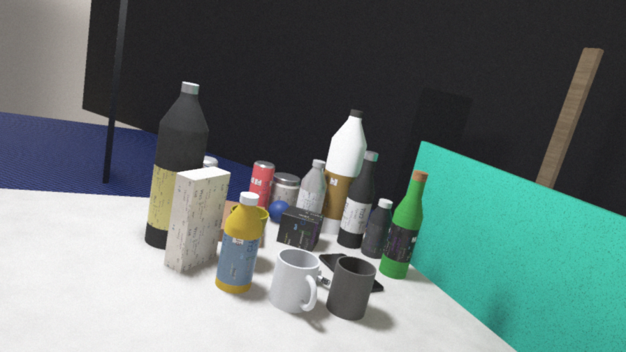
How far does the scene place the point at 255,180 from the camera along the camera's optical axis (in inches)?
41.33

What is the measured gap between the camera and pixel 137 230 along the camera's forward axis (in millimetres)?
856

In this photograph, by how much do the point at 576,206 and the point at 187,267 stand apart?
786mm

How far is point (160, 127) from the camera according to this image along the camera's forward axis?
761mm

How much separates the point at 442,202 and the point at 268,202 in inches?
19.85

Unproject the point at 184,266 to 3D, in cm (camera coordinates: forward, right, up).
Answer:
(73.8, -22.3, -15.8)

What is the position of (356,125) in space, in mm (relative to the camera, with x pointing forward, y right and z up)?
(1021, 105, 122)

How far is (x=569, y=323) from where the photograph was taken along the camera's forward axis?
0.872 m

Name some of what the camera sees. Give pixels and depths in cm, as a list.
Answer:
- box (300, 228): 93.0 cm
- ball (277, 210): 103.1 cm
- bottle (175, 158): 75.6 cm

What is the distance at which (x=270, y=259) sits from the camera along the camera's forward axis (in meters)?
0.859

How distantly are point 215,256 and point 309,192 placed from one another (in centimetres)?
28.4

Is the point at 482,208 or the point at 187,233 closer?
the point at 187,233

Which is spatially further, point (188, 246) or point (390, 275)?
point (390, 275)

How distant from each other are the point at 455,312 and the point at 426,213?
1.628ft

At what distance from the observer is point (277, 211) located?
1.031 meters

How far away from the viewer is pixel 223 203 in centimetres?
78.8

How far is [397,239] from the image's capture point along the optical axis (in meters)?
0.879
